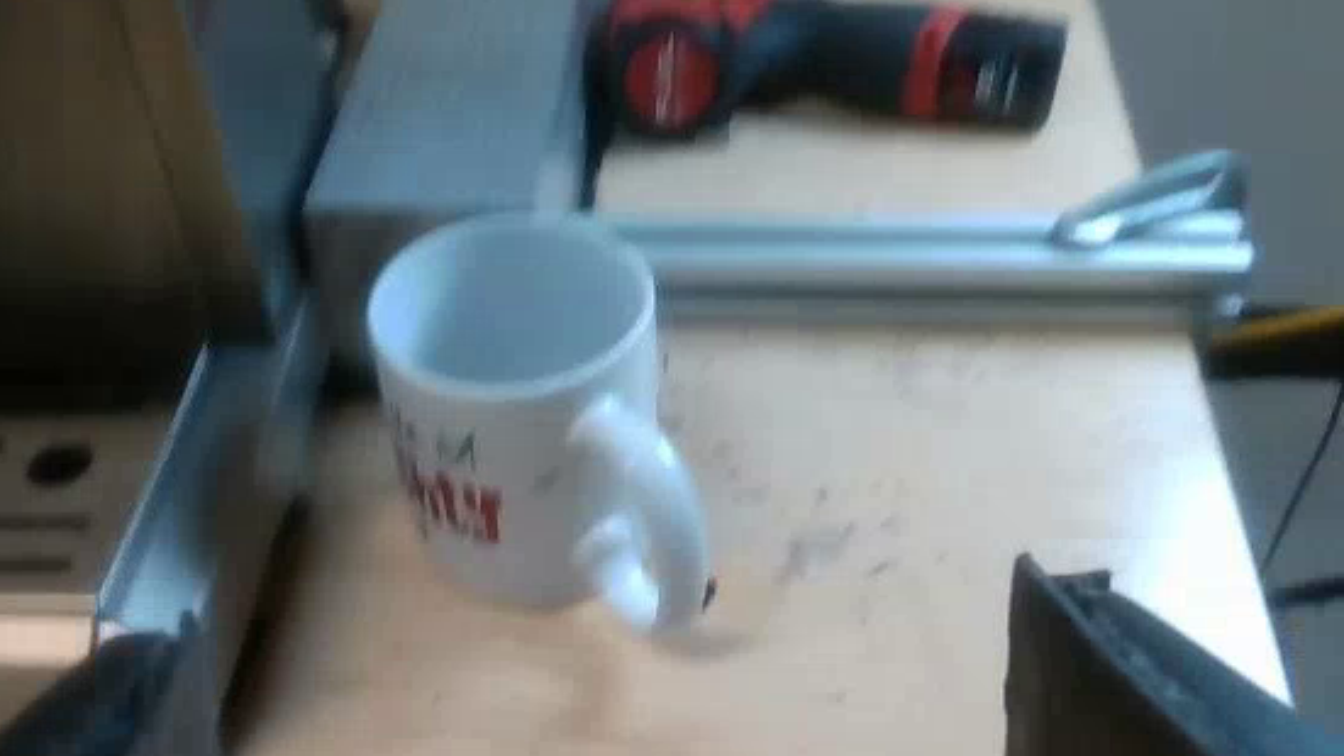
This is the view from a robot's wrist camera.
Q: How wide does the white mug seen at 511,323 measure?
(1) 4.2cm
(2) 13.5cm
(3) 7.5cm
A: 3
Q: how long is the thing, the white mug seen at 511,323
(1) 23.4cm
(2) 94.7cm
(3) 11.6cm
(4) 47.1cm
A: 3
